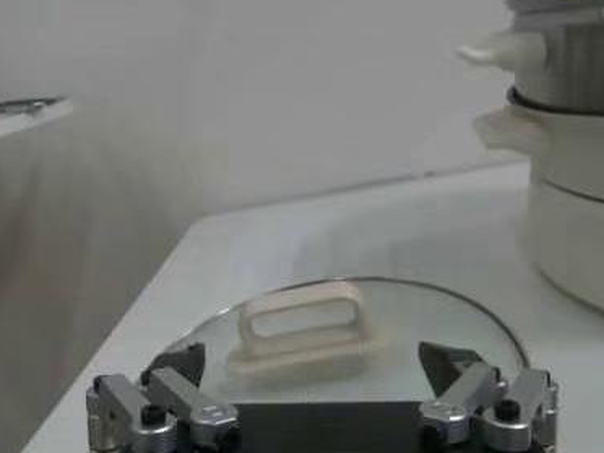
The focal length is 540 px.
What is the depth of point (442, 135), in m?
0.728
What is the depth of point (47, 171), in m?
0.822
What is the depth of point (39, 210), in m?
0.847
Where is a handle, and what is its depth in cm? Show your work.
Position in the image: (333, 291)
Endpoints: (297, 289), (307, 350)
Size in pixels = sqrt((307 - 297)^2 + (350 - 289)^2) = 62 px
Physical size: about 4.3 cm
Depth = focal length * physical size / size in pixels = 540 * 4.3 / 62 = 37.5 cm
